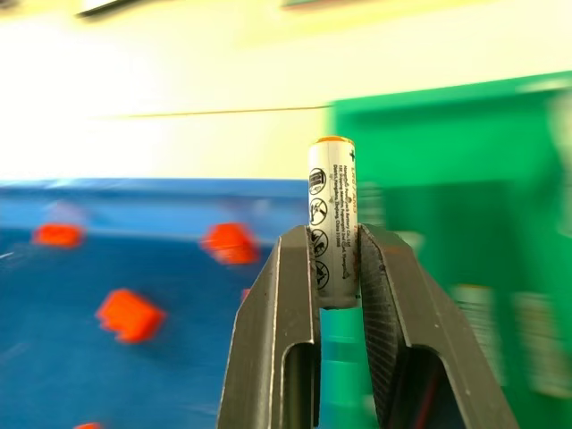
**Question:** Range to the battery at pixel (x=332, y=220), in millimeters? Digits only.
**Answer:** 94

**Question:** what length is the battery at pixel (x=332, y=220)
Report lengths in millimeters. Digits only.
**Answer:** 47

